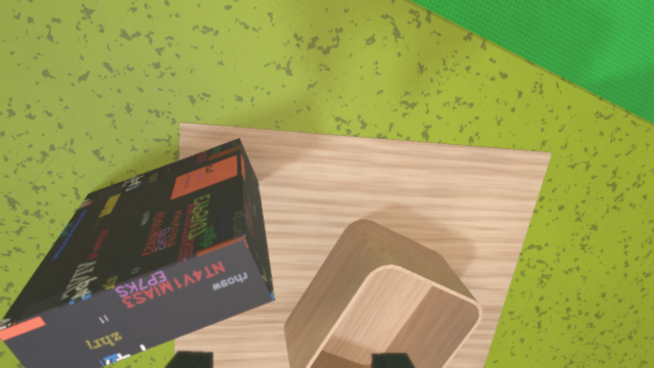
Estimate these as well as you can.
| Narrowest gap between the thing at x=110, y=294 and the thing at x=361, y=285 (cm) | 7 |
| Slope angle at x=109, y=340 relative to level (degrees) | 0 |
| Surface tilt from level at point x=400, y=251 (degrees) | 90 |
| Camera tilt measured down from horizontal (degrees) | 65 |
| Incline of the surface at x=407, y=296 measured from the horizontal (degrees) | 0 |
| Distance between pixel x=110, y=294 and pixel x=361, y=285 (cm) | 15 |
